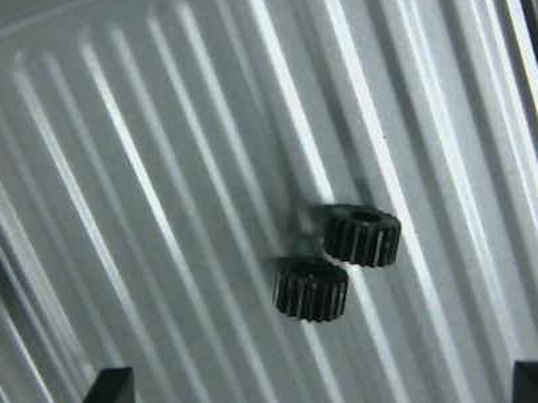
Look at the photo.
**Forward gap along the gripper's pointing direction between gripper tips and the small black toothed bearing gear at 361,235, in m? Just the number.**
0.018

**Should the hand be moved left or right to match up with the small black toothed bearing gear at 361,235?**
right

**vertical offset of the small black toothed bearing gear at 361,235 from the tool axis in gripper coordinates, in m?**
up: 0.033

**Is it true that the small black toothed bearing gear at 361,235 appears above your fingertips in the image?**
yes

